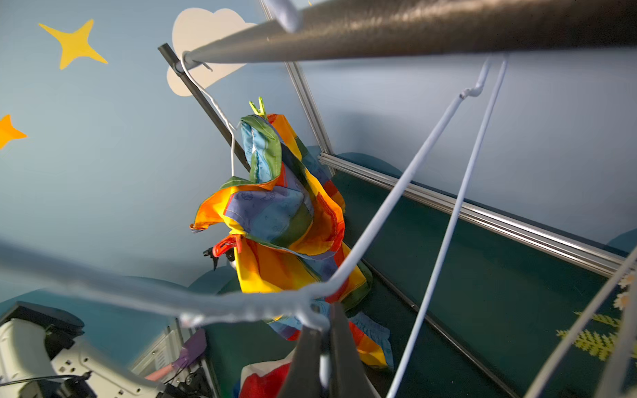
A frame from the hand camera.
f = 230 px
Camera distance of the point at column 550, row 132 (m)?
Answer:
about 0.381 meters
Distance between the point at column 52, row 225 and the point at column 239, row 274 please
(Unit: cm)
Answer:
about 58.9 centimeters
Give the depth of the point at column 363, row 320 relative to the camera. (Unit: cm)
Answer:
about 56.6 centimeters
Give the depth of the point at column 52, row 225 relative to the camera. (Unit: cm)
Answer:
about 54.7 centimeters
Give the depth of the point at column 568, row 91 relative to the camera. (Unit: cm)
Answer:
about 33.1 centimeters
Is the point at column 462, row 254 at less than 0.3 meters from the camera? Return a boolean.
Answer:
false
